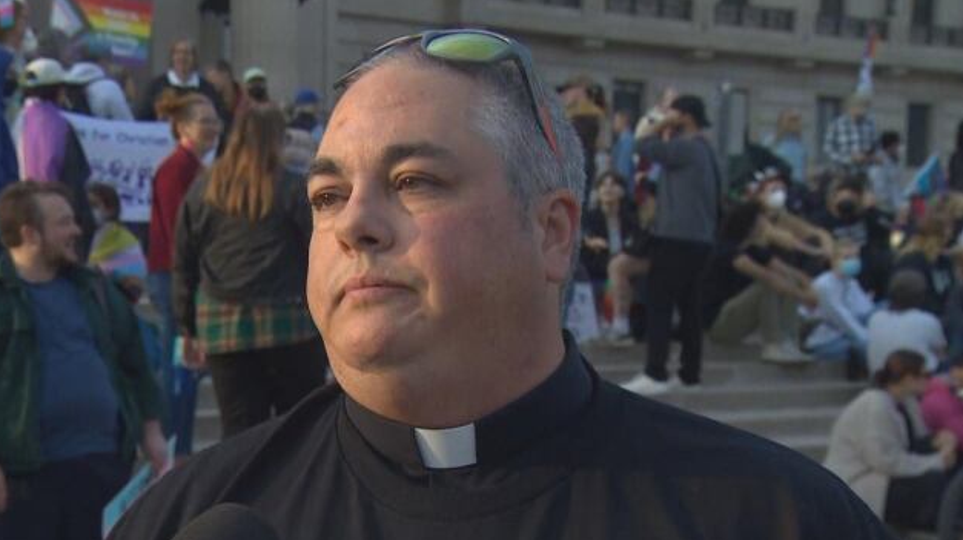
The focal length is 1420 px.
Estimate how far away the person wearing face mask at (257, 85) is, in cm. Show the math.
Opposite edges: (253, 66), (258, 103)
Physical size: about 29.6 cm
Size in pixels = sqrt((258 - 253)^2 + (103 - 66)^2) = 37 px
Distance from the camera = focal length * physical size / size in pixels = 1420 * 29.6 / 37 = 1136.0 cm
